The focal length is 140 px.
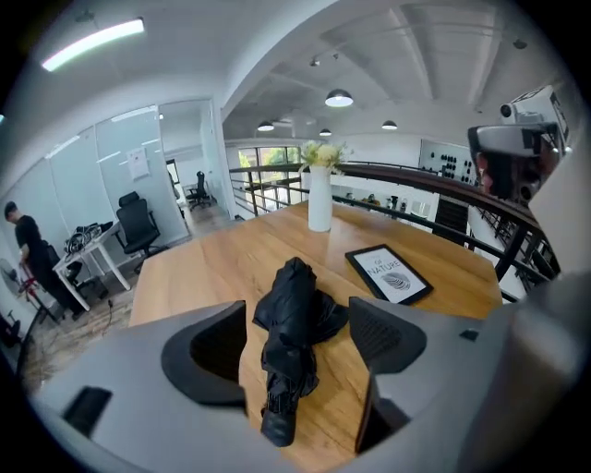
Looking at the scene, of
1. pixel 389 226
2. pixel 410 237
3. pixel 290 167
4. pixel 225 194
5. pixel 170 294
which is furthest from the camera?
pixel 225 194

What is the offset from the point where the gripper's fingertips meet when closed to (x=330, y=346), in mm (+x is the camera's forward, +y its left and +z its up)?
(90, -52, -142)

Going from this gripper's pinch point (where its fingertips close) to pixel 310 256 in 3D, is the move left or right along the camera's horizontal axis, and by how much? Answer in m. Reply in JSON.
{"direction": "right", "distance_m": 0.039}

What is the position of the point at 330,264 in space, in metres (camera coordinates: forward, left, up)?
(0.387, -0.099, -0.087)

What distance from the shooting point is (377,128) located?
4.571m

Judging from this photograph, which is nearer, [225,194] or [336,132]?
[225,194]

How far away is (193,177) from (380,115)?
762.2cm

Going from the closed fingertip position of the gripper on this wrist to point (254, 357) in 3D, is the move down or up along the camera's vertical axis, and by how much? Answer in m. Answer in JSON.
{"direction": "down", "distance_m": 0.166}

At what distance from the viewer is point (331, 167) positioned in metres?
0.431

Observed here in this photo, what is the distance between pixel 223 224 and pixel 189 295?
2633 mm

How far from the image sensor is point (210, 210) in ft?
11.554

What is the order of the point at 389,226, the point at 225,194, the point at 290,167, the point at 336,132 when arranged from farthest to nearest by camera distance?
1. the point at 336,132
2. the point at 225,194
3. the point at 290,167
4. the point at 389,226

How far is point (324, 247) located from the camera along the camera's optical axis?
460mm

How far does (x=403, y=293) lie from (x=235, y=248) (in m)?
0.522

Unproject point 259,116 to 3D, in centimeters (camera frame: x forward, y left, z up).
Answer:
(428.4, 138.8, 448.5)

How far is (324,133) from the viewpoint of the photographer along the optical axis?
221.81 inches

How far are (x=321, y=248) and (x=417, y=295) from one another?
303 millimetres

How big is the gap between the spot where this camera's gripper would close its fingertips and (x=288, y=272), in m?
0.163

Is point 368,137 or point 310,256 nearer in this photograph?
point 310,256

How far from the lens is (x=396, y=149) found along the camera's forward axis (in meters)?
4.660

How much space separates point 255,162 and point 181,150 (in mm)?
3072

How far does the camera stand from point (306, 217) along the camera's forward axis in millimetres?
663

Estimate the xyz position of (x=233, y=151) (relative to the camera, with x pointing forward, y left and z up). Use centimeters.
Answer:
(465.8, 241.0, 323.2)

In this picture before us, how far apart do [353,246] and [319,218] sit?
156 millimetres

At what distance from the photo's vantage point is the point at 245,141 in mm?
4611

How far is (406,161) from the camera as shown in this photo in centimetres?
463.2

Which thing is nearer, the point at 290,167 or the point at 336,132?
the point at 290,167
